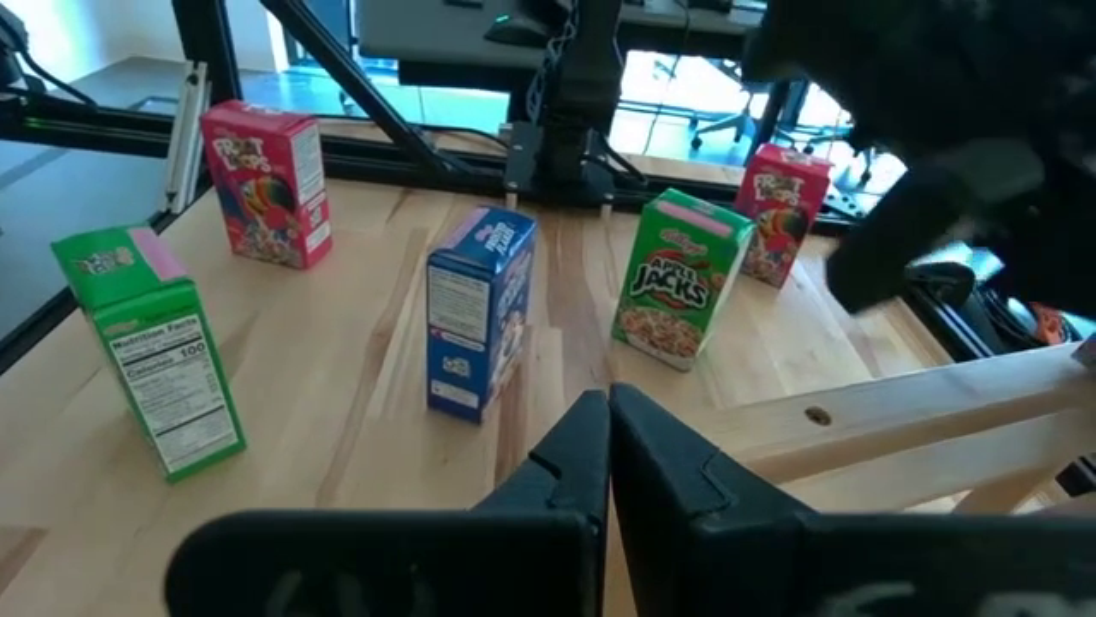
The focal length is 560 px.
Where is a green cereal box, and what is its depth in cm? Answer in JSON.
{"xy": [694, 237], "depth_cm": 38.4}
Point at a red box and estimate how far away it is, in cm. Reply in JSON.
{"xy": [264, 156], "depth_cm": 41.8}
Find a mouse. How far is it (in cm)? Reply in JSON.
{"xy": [519, 31], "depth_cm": 94.0}
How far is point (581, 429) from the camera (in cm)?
8.1
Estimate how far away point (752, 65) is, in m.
0.257
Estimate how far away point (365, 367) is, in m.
0.397
